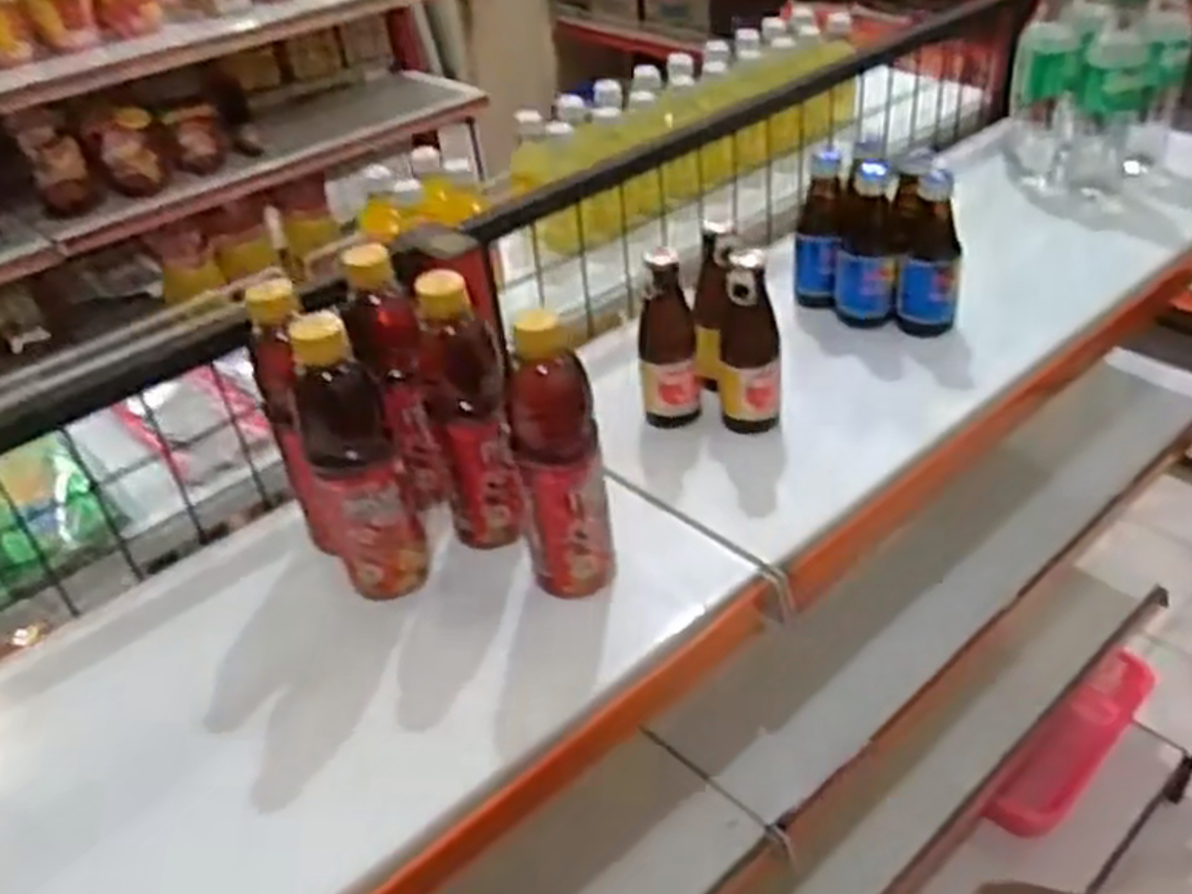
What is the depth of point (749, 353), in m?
0.751
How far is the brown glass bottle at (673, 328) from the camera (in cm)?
78.8
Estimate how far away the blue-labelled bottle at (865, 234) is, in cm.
89.2
